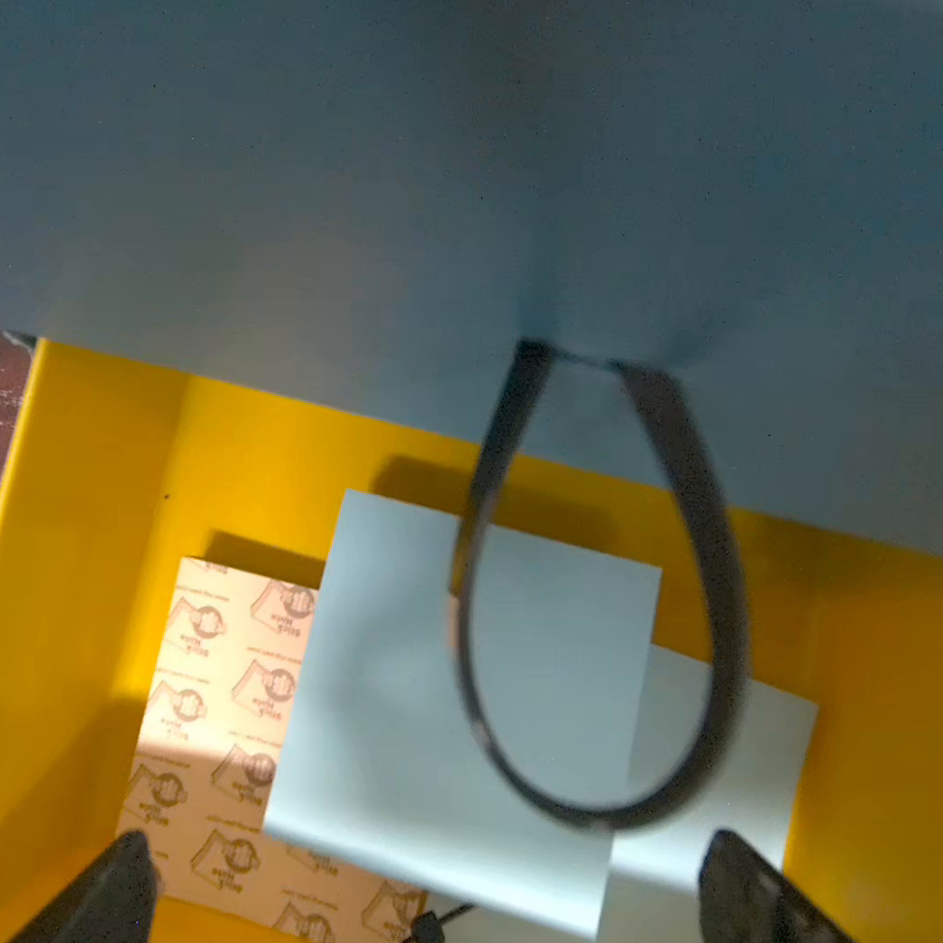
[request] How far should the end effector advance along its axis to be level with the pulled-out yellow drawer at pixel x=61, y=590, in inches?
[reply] 1.8 in
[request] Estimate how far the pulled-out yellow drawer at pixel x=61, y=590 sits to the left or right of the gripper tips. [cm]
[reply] 7.8 cm left
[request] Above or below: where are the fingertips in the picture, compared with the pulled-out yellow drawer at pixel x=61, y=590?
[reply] below
